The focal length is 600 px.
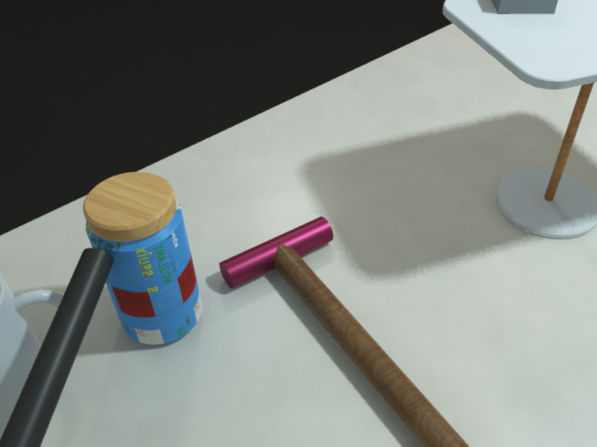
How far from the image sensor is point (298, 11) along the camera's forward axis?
2.482 metres

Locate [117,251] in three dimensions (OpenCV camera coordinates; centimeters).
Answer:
(-12.7, 2.0, 42.6)

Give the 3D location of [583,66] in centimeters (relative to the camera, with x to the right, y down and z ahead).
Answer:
(20.4, -11.3, 41.9)

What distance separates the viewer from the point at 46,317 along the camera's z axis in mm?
535

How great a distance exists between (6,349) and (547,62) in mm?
431

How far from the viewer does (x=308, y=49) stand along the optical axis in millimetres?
2241

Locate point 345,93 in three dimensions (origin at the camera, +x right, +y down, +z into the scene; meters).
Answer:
(0.063, -0.175, 0.797)

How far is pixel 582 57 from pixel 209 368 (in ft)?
1.231

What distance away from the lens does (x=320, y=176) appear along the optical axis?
0.668m

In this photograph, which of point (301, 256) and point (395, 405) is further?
point (301, 256)

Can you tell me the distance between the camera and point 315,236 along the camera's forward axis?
569mm

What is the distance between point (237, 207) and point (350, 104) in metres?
0.240

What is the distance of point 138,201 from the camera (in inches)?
17.09

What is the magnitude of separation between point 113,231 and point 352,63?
6.110 ft

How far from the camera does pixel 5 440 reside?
13.51 inches

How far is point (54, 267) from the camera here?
579mm

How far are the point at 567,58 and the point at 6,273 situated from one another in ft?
1.713

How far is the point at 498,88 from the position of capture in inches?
31.42

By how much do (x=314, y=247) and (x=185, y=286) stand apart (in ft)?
0.472
